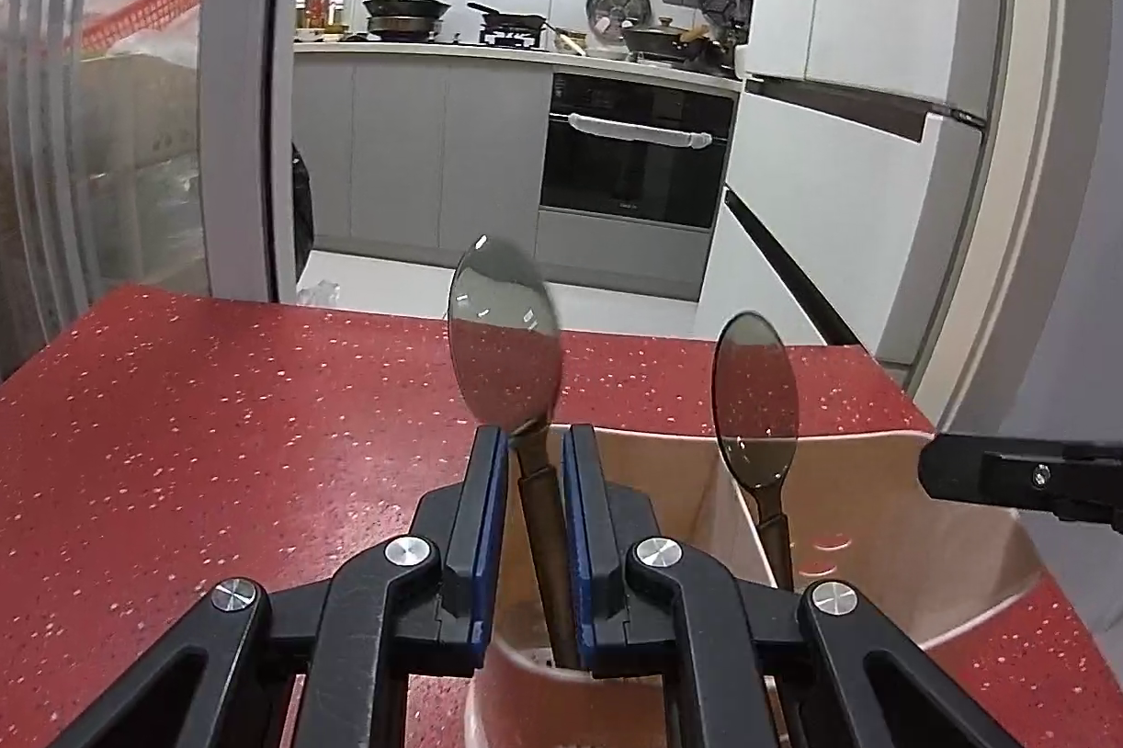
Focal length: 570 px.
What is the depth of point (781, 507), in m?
0.148
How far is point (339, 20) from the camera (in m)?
2.089
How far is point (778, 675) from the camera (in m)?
0.063
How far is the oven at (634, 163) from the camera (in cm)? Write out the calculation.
True size ≈ 45.4 cm
Opposite edges: (628, 219), (645, 83)
Apparent size = √((645 - 628)² + (219 - 83)²) = 137 px
Depth = focal length × true size / apparent size = 570 × 45.4 / 137 = 188.9 cm
